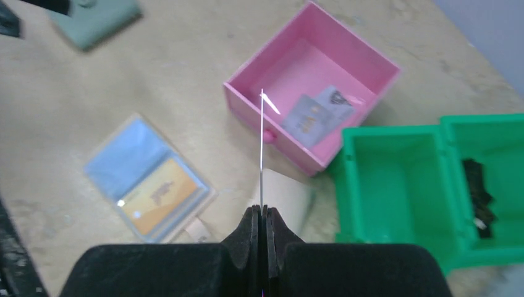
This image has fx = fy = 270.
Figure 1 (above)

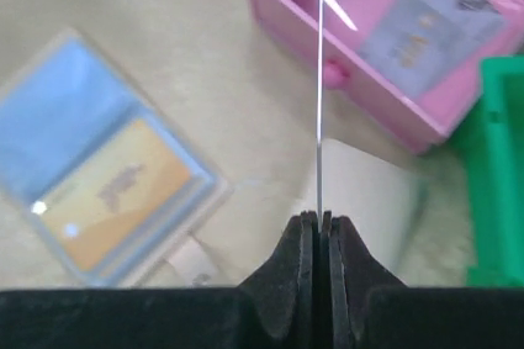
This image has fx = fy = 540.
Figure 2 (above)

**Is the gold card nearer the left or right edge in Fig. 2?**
Left.

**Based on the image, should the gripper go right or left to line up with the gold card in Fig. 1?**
Left.

